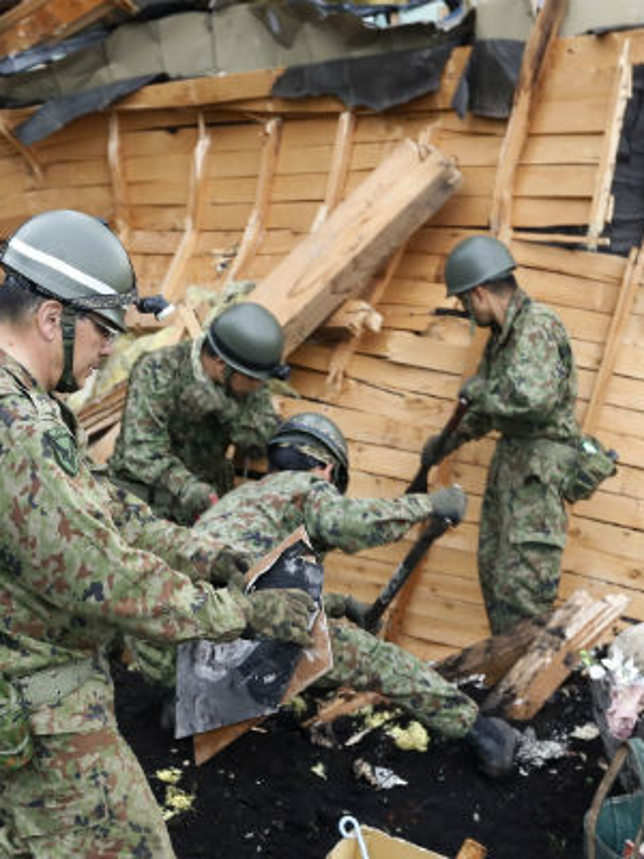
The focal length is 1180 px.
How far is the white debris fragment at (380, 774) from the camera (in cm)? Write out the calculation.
Edges: (352, 765), (407, 785)
Real size ≈ 23.8 cm
Size in pixels = sqrt((407 - 352)^2 + (785 - 765)^2) = 59 px
Distance from the camera = focal length * real size / size in pixels = 1180 * 23.8 / 59 = 476.0 cm
